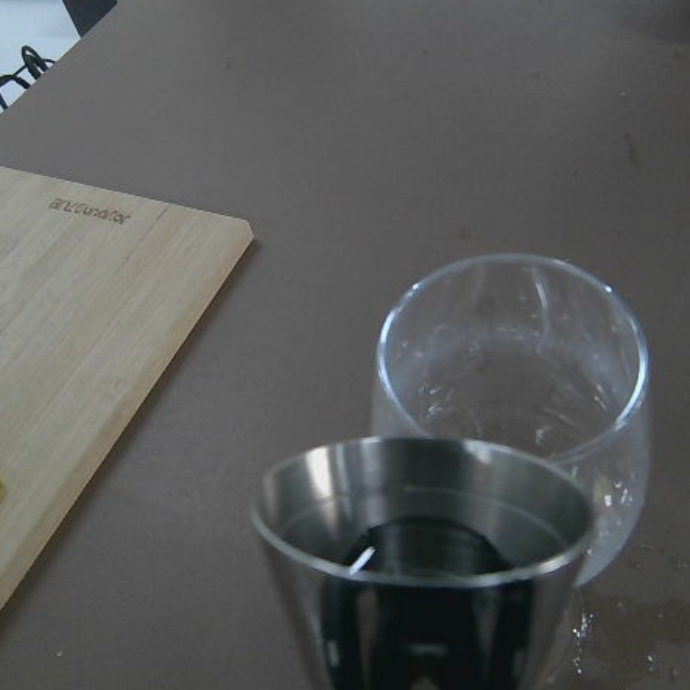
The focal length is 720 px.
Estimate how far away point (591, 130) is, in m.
0.501
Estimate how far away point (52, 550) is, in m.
0.375
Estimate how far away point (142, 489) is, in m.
0.388
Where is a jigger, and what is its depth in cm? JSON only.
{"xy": [427, 556], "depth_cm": 18.7}
